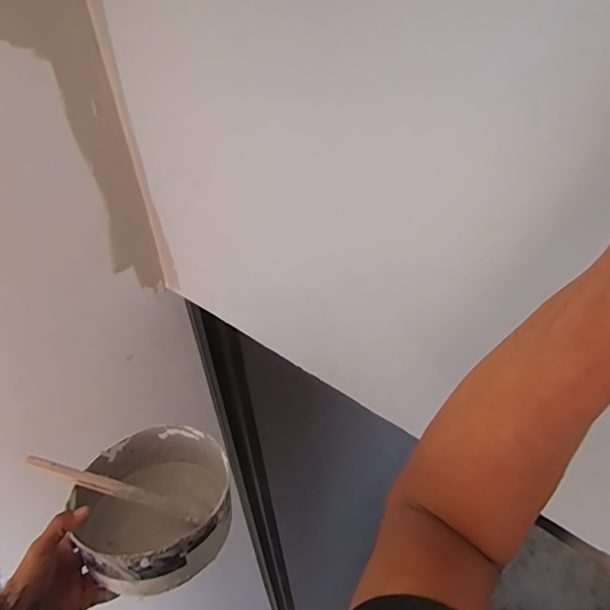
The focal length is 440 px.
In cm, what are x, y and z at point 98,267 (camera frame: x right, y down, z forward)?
(-31.8, -5.7, 68.3)

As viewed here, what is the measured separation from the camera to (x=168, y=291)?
77.6 centimetres

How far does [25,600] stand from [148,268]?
1.530ft

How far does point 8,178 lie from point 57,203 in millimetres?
66

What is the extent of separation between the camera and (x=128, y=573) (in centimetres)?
46.3

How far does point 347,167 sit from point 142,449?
0.451 metres

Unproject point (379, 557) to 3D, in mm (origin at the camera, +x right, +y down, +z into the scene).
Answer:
(49, 165, 290)

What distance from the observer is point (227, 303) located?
2.161 feet

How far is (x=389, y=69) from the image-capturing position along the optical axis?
336mm

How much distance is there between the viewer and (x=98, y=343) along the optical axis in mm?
738

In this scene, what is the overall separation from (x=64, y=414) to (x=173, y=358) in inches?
7.71

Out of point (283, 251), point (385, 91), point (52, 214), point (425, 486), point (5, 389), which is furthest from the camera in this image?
point (5, 389)

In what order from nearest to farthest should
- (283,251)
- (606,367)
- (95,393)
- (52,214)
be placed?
1. (606,367)
2. (283,251)
3. (52,214)
4. (95,393)

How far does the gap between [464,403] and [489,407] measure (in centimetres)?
2.1

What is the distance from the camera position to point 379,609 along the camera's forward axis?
0.814 feet

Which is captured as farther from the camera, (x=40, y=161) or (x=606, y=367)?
(x=40, y=161)

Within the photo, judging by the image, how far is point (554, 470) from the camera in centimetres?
26.6

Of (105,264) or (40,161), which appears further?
(105,264)

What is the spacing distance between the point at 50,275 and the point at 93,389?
22.1 centimetres

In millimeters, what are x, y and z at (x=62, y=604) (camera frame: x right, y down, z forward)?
(-260, 322, 476)

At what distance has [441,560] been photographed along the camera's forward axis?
0.881 feet

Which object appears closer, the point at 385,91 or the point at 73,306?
the point at 385,91

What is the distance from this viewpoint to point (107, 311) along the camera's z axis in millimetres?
726
